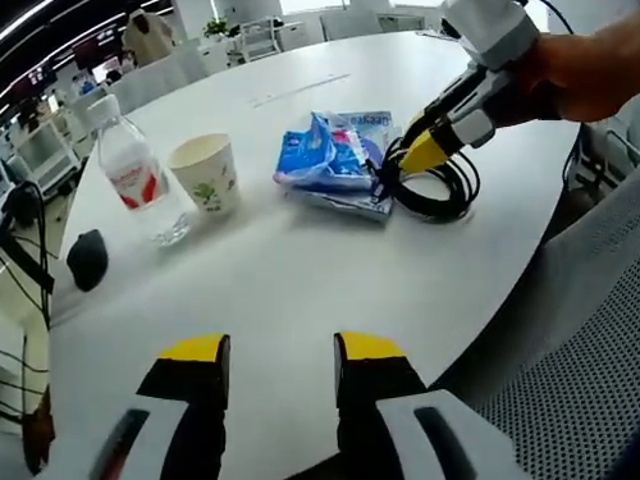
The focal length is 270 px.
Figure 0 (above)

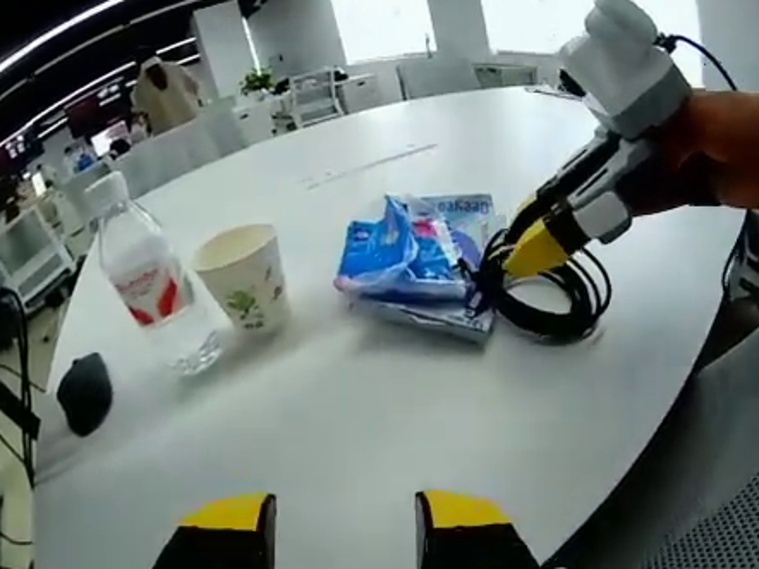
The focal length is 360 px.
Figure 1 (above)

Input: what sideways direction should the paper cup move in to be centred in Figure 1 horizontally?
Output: right
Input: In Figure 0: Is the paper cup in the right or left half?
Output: left
